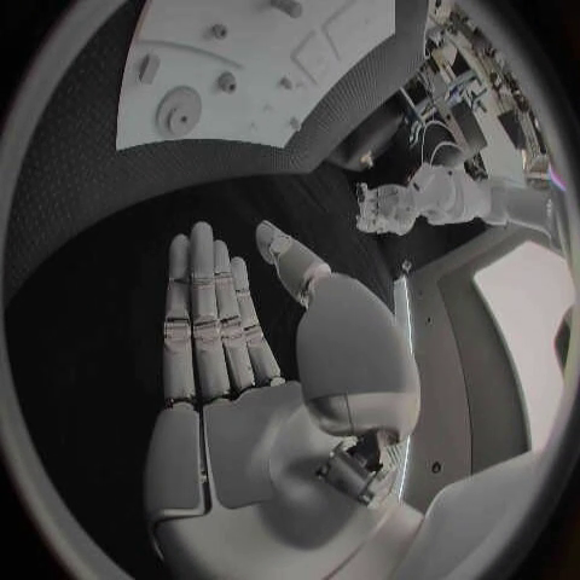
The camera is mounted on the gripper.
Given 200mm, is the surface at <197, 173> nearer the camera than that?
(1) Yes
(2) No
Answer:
(2)
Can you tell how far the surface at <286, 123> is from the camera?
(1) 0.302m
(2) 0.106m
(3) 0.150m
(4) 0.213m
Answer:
(1)
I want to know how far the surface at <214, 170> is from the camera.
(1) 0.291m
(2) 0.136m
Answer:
(1)
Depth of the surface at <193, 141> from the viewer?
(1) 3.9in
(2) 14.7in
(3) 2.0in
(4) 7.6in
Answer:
(4)
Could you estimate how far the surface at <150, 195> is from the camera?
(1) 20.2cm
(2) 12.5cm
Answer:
(1)
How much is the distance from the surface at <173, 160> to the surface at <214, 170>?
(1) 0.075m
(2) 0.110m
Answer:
(2)
